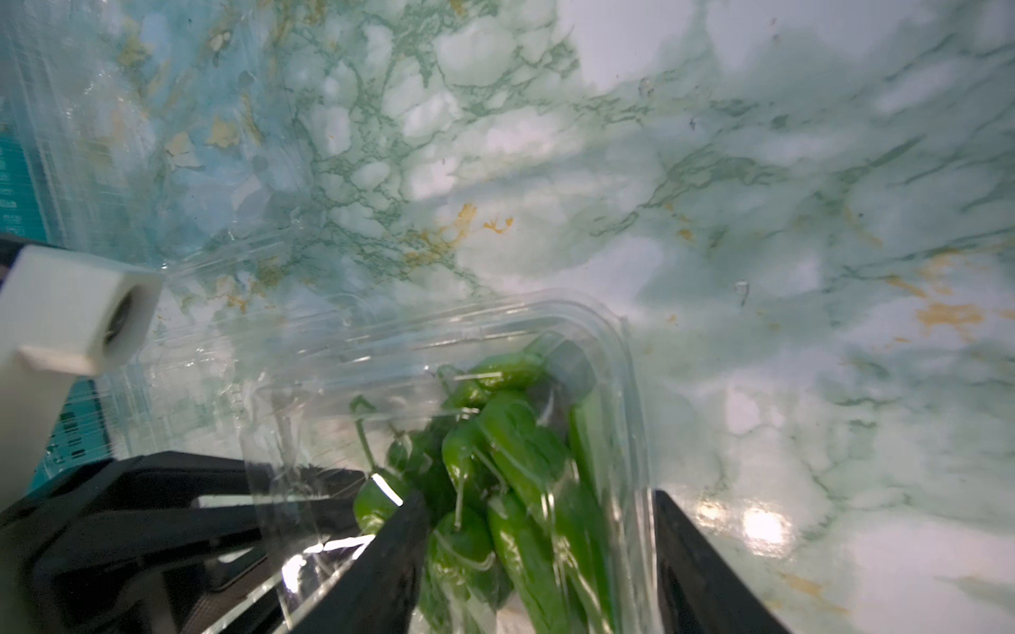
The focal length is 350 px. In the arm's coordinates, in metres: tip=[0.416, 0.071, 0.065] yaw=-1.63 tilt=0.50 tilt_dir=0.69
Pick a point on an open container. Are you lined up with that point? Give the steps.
Open container: at (627, 384)
Where the gripper would land: (536, 493)
Gap right in the image ≈ 0.021 m
Gap up in the image ≈ 0.021 m
Image right, in the arm's axes = (cos(yaw), sin(yaw)) = (cos(-1.63), sin(-1.63)) = (-0.059, -0.998)
Image up, in the arm's axes = (-sin(yaw), cos(yaw)) = (0.998, -0.059)
Move = gap right × image right + gap up × image up = 0.021 × (-0.059, -0.998) + 0.021 × (0.998, -0.059) = (0.020, -0.022) m
New position = tip + move = (0.416, 0.071) + (0.020, -0.022) = (0.436, 0.049) m
Distance to move = √(0.020² + (-0.022)²) = 0.030 m
Lined up (within 0.02 m)? 0.030 ≥ 0.02, so no
